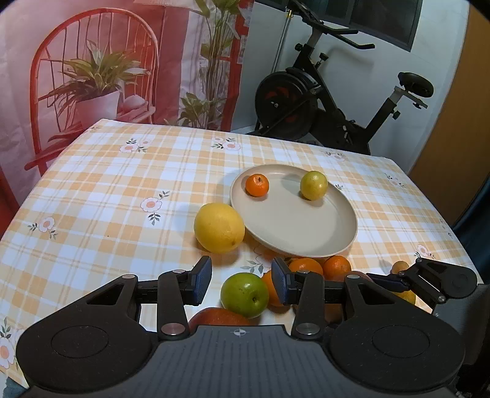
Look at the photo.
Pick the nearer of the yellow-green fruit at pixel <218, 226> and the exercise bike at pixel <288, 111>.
the yellow-green fruit
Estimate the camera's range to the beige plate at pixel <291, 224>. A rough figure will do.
approximately 32 centimetres
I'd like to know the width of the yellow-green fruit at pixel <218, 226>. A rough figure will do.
approximately 6 centimetres
